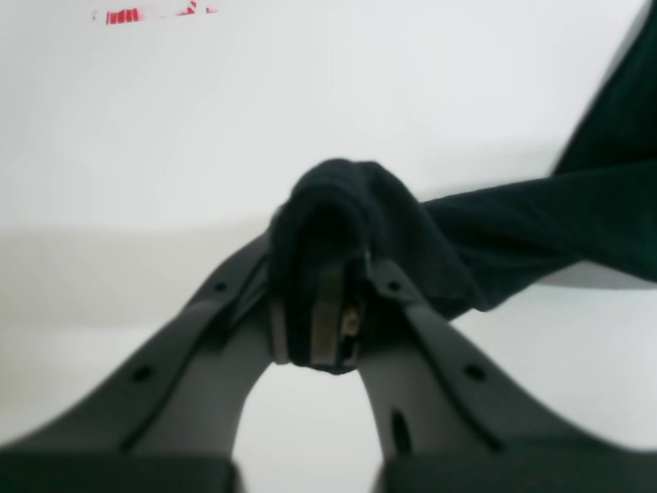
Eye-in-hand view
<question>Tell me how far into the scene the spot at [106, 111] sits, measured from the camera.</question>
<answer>approx. 23.4cm</answer>
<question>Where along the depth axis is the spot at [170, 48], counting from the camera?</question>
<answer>approx. 23.0cm</answer>
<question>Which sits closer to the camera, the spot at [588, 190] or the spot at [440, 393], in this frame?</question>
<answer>the spot at [440, 393]</answer>
